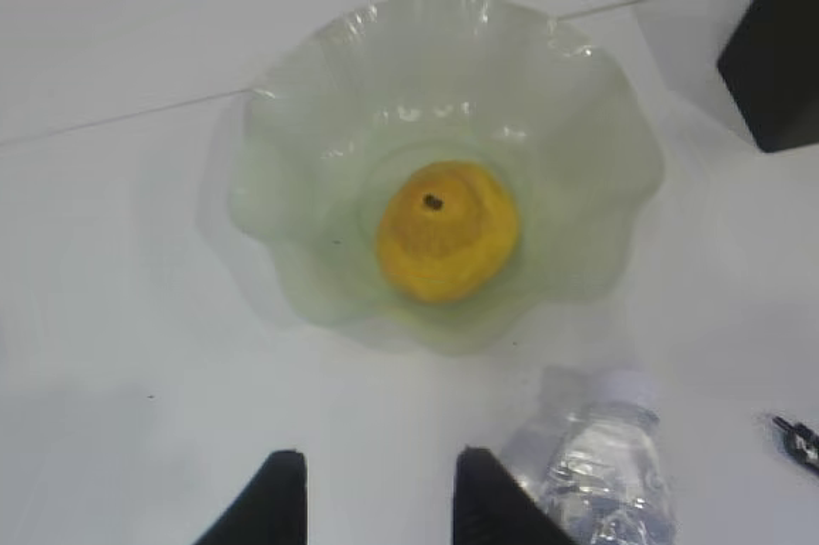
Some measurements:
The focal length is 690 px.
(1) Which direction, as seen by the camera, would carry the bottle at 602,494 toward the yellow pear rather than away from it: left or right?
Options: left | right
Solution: left
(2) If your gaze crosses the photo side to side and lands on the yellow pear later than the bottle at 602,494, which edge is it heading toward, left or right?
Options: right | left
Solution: left
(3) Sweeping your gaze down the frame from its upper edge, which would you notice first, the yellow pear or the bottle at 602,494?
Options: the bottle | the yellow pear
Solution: the yellow pear
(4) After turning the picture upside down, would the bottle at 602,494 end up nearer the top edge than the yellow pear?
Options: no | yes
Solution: yes
